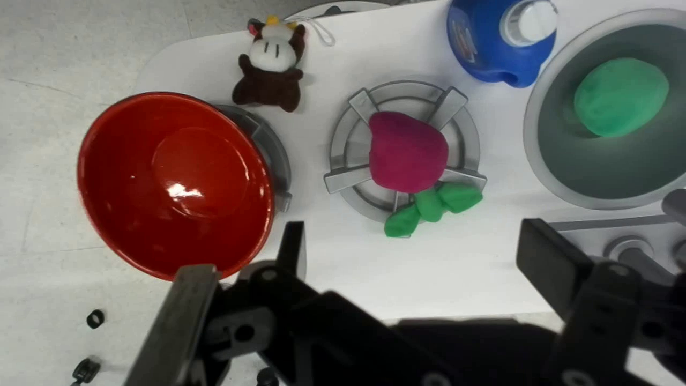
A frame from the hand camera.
What's the minimum gripper opening that fits around the pink toy at 408,153, in cm?
Answer:
6.0
I'm trying to figure out if the pink toy at 408,153 or the red bowl is closer to the camera. Which?
Answer:
pink toy
